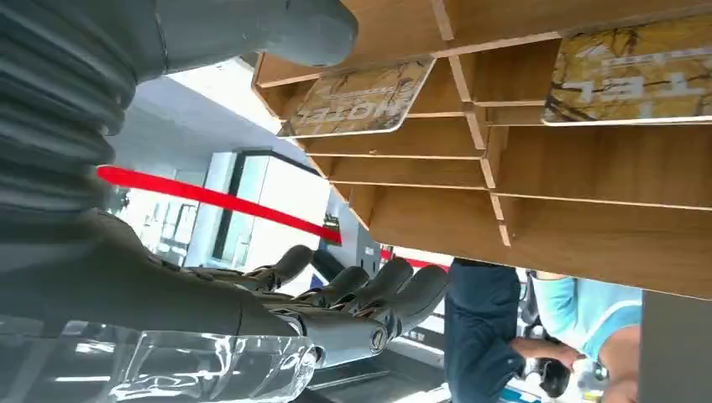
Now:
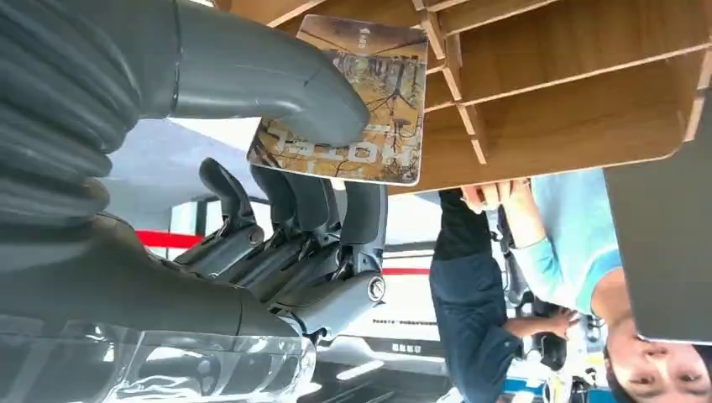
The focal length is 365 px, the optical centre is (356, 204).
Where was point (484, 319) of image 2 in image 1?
[492, 332]
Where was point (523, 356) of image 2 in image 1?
[523, 376]
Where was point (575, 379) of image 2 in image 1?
out of view
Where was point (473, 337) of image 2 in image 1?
[477, 346]
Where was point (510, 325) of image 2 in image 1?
[517, 343]
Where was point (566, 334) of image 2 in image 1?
[572, 366]
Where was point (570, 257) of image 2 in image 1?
[590, 300]
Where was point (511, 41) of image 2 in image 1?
[566, 138]
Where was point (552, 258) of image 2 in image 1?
[571, 297]
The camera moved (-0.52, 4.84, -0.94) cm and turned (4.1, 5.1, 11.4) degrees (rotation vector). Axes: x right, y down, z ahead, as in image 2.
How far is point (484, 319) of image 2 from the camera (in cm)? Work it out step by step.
Same point in image 1: (492, 332)
Lens distortion: small
Corrected for the turn = (492, 332) rotated by (-4.1, -5.1, -11.4) degrees = (484, 331)
Disparity in y = 331 - 319 = 12 px
Pixels from centre = 331 - 204 = 127 px
Depth = (focal length · move down - pixels from centre · move ahead) / disparity = (365 · 4.84 - 127 · (-0.94)) / 12 = (1766.6 - (-119.38)) / 12 = 1885.98 / 12 = 157.2 cm
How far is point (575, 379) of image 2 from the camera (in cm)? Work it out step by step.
Same point in image 1: out of view, so can't triangulate
Depth ≈ 169.6 cm
